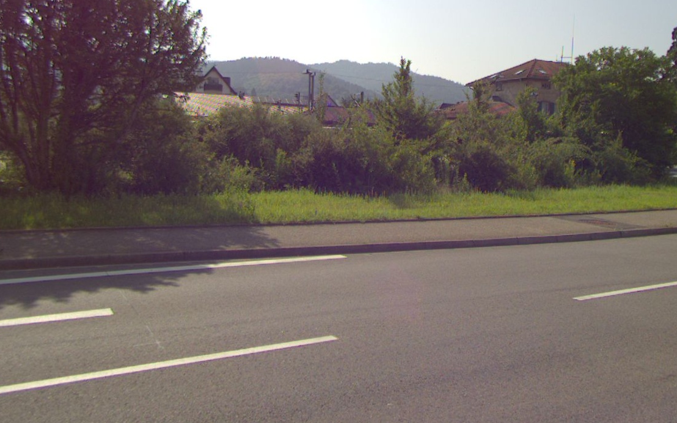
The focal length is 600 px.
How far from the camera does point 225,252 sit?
9075 mm

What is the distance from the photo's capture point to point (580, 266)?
27.8 ft

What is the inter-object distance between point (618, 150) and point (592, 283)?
20.7 m

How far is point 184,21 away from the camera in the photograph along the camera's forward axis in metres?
13.1

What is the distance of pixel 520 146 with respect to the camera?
2273 cm

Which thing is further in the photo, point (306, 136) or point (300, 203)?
point (306, 136)

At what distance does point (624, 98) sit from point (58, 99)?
1018 inches

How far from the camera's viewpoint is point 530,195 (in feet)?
55.2

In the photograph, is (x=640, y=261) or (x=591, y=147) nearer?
(x=640, y=261)

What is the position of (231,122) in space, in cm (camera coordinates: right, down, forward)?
(-325, -261, 1824)

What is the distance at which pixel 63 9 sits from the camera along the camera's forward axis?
11.4 metres

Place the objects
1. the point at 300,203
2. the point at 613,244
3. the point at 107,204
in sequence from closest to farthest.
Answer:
the point at 613,244 → the point at 107,204 → the point at 300,203

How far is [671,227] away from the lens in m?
13.7

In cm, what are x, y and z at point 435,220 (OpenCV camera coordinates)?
(194, 17, 1198)

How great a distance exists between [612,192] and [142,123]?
14.1 metres

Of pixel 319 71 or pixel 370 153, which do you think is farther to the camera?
pixel 319 71

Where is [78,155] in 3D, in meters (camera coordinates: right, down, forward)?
(-6.12, -1.28, 14.35)

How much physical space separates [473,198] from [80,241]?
30.5 ft

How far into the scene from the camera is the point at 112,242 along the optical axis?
894cm

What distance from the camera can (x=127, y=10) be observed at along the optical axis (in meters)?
11.7

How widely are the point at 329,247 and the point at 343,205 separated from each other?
10.2ft

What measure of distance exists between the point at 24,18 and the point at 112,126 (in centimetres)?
315

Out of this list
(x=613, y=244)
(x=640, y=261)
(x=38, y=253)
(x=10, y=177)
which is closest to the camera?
(x=38, y=253)
